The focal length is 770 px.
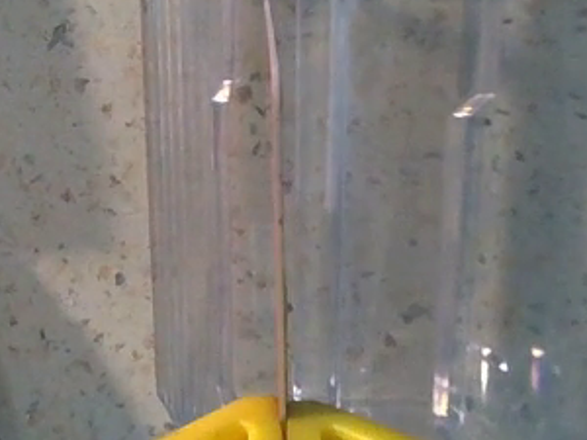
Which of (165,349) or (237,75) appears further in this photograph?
(165,349)

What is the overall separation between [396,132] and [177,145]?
45mm

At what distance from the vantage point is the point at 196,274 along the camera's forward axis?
0.539ft

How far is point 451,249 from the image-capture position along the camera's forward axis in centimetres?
16.6

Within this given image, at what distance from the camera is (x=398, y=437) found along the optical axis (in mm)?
82

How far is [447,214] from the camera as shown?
0.535ft

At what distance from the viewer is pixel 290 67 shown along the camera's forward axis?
15.0cm

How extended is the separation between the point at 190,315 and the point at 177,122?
4.3 centimetres

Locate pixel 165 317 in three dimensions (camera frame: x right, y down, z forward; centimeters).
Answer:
(-2.8, 2.1, 16.7)

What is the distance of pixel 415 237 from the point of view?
16.4 cm

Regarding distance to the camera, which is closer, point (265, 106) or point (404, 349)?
point (265, 106)

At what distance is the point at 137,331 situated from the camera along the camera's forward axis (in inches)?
6.69

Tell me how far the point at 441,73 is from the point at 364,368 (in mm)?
67

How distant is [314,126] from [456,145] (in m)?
0.030

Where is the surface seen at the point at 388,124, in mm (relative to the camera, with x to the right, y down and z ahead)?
(19, -20, 156)

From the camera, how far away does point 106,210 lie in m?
0.160

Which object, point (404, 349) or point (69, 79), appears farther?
point (404, 349)

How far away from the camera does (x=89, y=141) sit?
0.510 feet

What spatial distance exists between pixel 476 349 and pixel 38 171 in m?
0.103

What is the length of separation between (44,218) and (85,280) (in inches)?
0.64

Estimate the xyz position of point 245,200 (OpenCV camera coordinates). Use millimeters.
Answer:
(-10, -4, 159)
